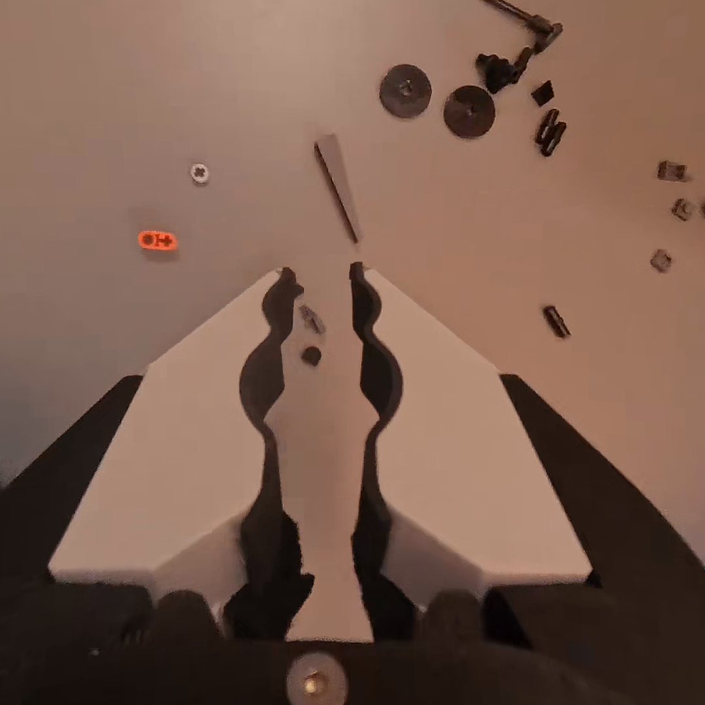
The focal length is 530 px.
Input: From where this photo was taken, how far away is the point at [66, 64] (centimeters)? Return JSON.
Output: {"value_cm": 21.3}
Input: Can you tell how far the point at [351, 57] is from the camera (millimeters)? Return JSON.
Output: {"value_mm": 232}
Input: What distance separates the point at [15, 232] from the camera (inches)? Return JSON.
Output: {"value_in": 8.5}
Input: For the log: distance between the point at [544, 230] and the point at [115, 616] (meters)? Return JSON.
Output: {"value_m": 0.242}
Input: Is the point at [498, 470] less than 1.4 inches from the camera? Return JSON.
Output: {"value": false}
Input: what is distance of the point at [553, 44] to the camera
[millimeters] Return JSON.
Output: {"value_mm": 245}
